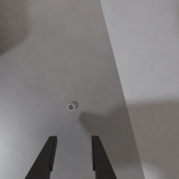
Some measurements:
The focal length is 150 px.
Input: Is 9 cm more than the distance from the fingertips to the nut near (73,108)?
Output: yes
